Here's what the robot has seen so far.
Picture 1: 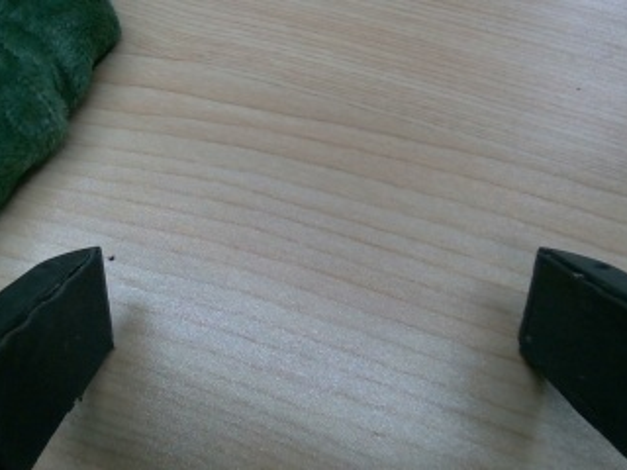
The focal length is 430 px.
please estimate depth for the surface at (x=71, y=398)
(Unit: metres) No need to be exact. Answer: 0.07 m.
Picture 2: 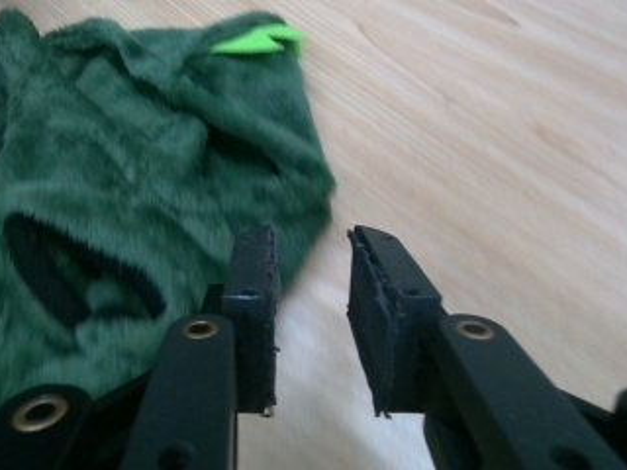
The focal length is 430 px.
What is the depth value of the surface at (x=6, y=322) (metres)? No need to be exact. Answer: 0.11 m.
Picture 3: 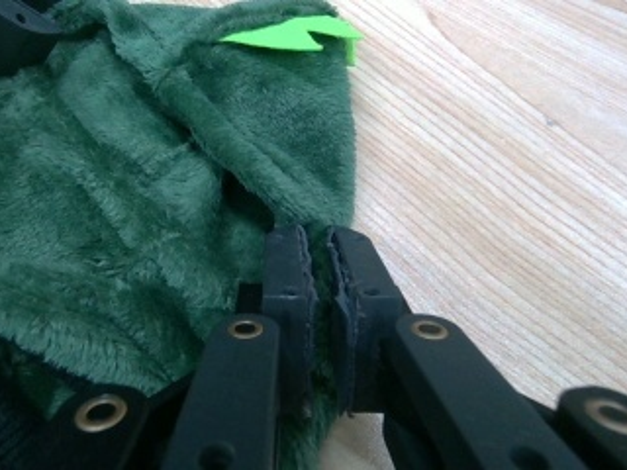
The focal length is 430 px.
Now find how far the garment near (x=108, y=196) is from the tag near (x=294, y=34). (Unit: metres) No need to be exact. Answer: 0.06 m.
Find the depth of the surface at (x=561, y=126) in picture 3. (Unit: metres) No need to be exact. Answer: 0.14 m.
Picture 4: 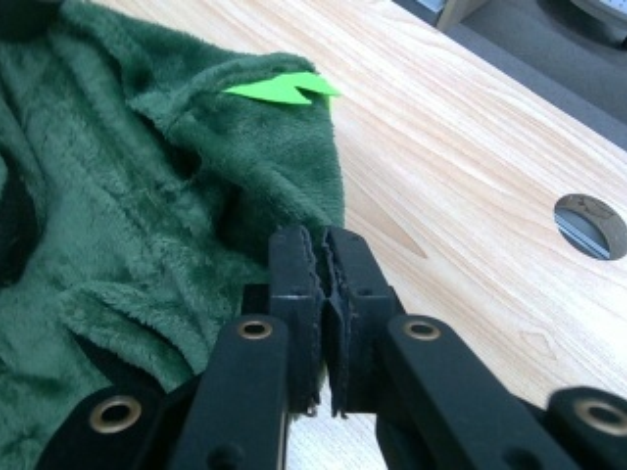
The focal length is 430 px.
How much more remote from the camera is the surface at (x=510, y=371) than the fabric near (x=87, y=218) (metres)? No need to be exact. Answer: 0.11 m.
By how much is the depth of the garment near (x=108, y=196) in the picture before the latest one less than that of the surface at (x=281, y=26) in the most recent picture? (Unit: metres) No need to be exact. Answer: 0.25 m.
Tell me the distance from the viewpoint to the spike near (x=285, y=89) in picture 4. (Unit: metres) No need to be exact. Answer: 0.12 m.
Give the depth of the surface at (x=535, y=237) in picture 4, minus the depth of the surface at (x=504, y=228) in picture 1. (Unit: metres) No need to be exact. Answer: 0.16 m.
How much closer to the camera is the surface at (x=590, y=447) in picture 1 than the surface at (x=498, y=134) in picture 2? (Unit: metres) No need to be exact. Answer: 0.09 m.
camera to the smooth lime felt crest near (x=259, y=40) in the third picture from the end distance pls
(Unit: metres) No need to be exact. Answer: 0.17 m.
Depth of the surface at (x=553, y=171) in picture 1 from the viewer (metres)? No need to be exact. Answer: 0.12 m.
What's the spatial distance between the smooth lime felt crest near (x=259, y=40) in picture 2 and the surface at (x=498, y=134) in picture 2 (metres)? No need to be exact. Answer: 0.10 m.
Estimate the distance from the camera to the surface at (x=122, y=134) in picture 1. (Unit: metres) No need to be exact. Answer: 0.12 m.
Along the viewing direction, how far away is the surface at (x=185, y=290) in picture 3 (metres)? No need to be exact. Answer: 0.08 m.
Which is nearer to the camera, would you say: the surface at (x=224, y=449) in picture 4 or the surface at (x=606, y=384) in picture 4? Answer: The surface at (x=224, y=449) in picture 4.
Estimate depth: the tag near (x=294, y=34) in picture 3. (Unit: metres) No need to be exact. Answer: 0.10 m.
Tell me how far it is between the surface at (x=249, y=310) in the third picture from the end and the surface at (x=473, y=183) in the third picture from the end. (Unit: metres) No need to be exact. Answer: 0.12 m.
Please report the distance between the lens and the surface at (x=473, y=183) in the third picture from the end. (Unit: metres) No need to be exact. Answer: 0.17 m.
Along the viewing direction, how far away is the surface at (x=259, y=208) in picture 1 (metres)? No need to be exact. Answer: 0.11 m.
